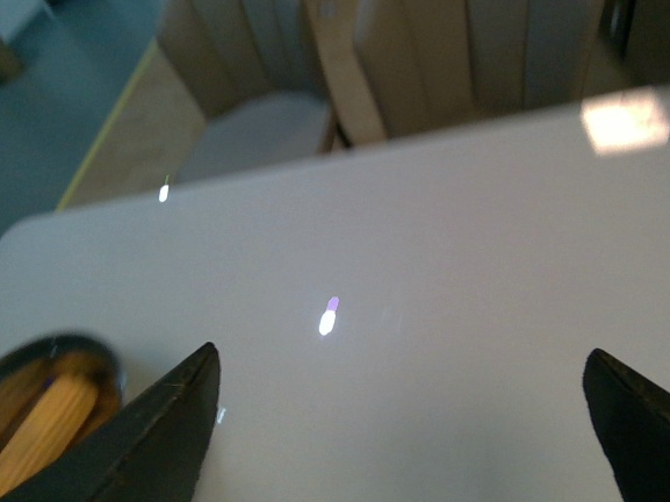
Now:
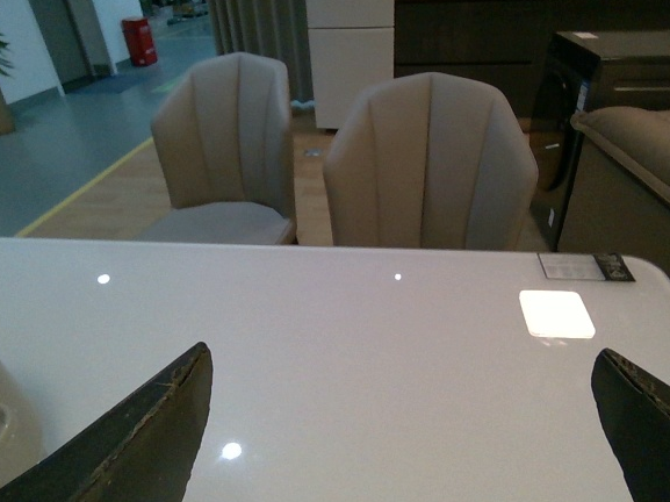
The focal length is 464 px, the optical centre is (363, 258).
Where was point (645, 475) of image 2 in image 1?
on the gripper
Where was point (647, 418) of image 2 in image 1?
on the gripper
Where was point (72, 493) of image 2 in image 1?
on the gripper
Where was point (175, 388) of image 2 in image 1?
on the gripper
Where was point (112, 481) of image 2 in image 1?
on the gripper
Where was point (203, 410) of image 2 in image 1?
on the gripper
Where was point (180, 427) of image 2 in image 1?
on the gripper
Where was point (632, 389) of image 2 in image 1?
on the gripper
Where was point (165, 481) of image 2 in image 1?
on the gripper
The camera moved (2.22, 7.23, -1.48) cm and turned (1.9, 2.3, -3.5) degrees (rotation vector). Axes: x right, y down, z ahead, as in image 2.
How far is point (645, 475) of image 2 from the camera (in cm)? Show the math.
Match in image 1: it moves with the camera, so can't triangulate
Estimated depth: about 8.3 cm
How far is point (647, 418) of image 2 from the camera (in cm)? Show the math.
Match in image 1: it moves with the camera, so can't triangulate
Estimated depth: about 8.2 cm
